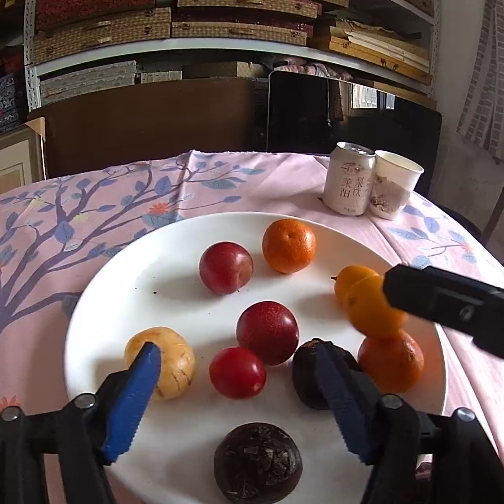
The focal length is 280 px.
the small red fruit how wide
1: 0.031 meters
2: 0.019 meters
1
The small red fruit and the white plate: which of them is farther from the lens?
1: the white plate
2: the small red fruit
1
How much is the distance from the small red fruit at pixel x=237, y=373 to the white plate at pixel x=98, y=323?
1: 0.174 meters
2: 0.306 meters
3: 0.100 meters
3
